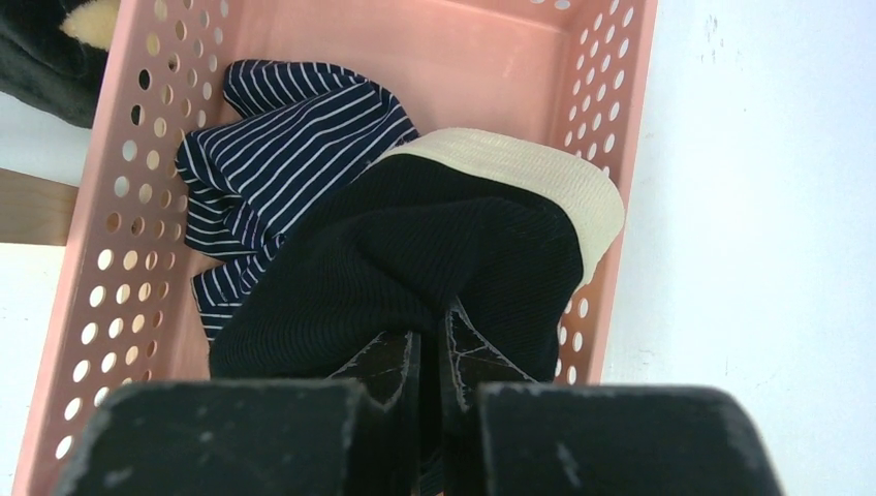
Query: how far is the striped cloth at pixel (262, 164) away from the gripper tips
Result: 106 mm.
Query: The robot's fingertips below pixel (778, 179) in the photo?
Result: Yes.
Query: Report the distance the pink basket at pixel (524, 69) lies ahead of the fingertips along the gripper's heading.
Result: 171 mm.
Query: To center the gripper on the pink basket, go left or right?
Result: Right.
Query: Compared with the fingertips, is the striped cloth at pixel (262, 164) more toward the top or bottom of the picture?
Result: Top.
